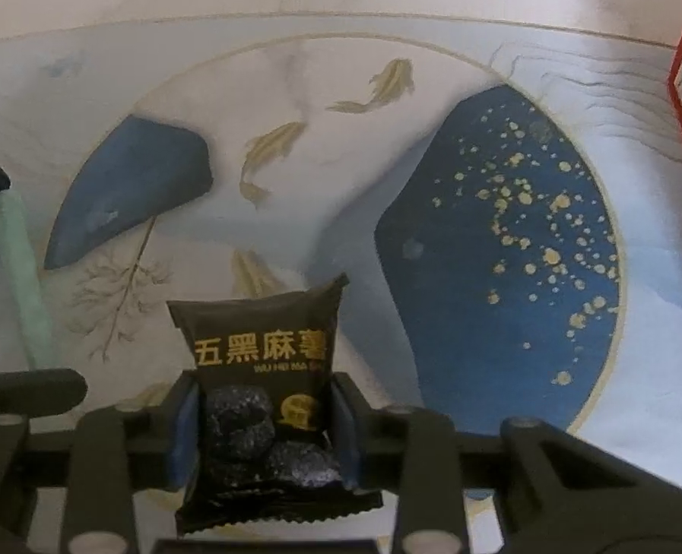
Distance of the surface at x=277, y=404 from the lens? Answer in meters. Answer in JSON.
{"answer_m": 0.132}
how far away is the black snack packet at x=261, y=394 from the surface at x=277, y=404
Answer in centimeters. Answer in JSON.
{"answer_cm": 0.4}
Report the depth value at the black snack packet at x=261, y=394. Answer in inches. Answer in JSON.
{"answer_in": 5.2}
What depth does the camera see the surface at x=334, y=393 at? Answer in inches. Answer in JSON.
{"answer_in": 5.1}
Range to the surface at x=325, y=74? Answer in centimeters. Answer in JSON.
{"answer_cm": 27.3}
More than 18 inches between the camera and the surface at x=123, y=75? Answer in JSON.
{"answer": false}
